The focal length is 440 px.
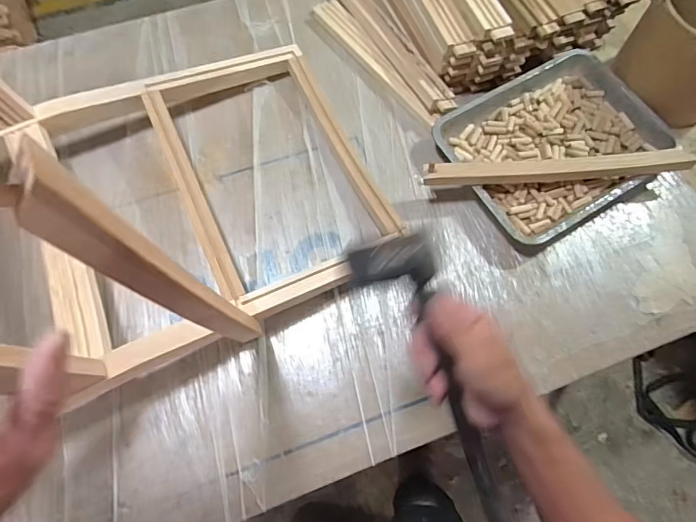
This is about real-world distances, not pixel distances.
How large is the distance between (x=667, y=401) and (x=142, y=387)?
148.1cm

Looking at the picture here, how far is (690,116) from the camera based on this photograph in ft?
2.523

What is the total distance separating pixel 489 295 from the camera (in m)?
0.728

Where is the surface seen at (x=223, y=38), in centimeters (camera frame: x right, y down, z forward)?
(-26.4, -47.8, 93.7)

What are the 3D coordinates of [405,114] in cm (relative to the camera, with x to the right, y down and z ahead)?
(11.3, -28.7, 84.4)

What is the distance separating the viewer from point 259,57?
2.937 feet

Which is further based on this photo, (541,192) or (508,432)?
(541,192)

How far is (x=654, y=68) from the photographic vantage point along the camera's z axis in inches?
29.20

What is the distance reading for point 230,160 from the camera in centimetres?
83.5

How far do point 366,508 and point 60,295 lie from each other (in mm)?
1017

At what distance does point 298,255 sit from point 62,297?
1.136 feet

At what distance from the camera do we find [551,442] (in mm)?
384

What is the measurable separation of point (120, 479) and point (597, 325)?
0.760 metres

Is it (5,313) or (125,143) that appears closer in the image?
(5,313)

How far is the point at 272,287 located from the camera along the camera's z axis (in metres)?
0.669

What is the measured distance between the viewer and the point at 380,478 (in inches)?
52.04

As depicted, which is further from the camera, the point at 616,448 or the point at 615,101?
the point at 616,448

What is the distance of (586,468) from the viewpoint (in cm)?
38.7

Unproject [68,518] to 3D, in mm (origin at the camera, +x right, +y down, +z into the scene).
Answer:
(-380, 351, 646)

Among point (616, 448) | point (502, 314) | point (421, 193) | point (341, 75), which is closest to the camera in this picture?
point (502, 314)

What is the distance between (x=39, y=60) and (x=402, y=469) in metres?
1.354

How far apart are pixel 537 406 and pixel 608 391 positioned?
1.235 metres

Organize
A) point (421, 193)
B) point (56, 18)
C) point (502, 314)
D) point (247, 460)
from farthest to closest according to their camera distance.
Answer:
point (56, 18) > point (421, 193) > point (502, 314) > point (247, 460)
